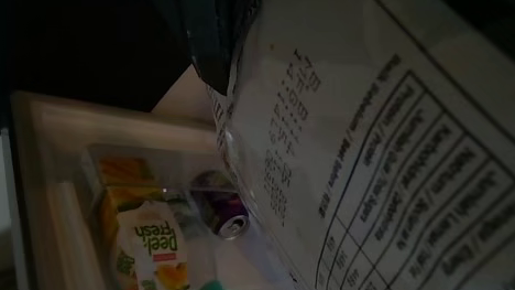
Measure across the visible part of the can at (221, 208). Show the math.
Actual span ≈ 11.4 cm
Edges: (202, 173), (236, 236)
Span in the image = √((236 − 202)² + (236 − 173)²) = 72 px
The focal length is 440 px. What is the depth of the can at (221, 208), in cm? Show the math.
Depth = focal length × actual span ÷ span in the image = 440 × 11.4 ÷ 72 = 69.7 cm
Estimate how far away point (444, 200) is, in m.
0.08
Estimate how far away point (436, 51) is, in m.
0.08
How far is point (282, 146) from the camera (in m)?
0.08
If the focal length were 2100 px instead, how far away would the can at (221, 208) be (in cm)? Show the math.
Depth = focal length × actual span ÷ span in the image = 2100 × 11.4 ÷ 72 = 332.5 cm
